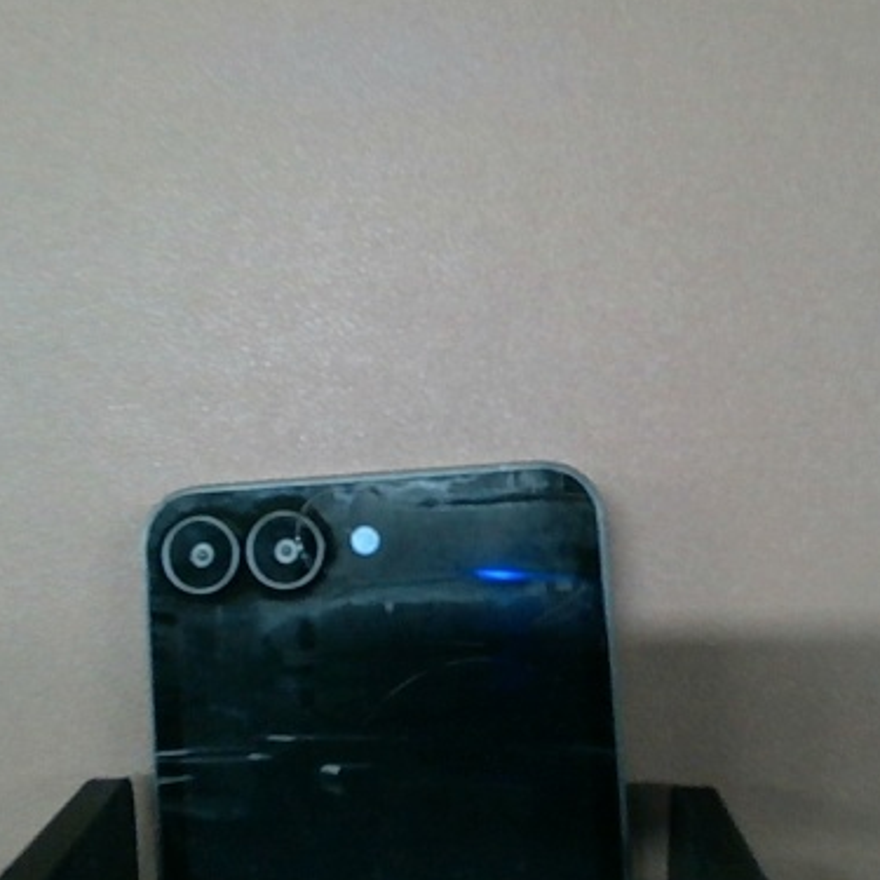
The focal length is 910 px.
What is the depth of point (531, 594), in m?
0.14
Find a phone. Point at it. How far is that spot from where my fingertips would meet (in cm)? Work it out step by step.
Where the fingertips would meet: pixel (410, 808), depth ≈ 16.4 cm
Phone: pixel (395, 803), depth ≈ 13.6 cm
Forward = object depth − fingertip depth = 13.6 − 16.4 = -2.8 cm
Right of the fingertips ≈ 0.0 cm
Down from the fingertips ≈ -1.1 cm
Distance = √(forward² + right² + down²) = √((-2.8)² + 0.0² + (-1.1)²) = 3.0 cm
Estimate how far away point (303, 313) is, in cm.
15.6
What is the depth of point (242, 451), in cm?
15.5
